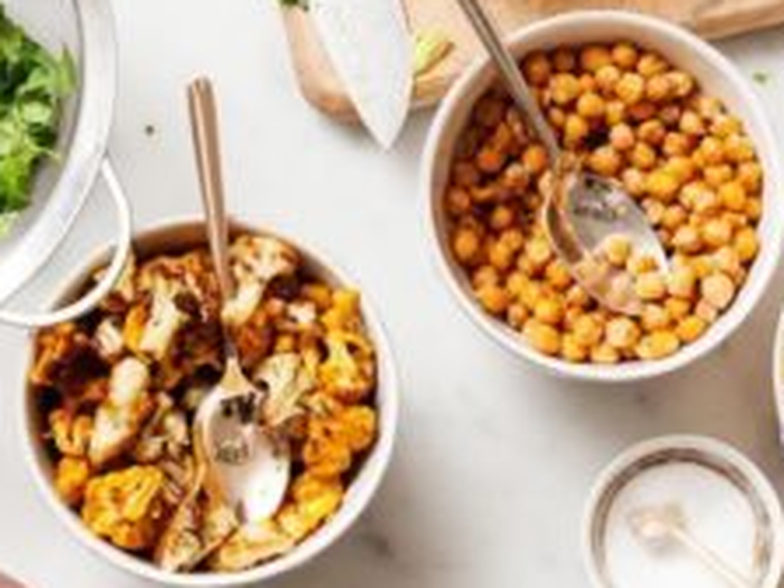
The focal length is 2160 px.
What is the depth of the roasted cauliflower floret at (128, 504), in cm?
130.4
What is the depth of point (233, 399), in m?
1.33
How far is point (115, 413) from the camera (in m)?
1.32
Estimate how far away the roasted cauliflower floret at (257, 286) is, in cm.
134.2
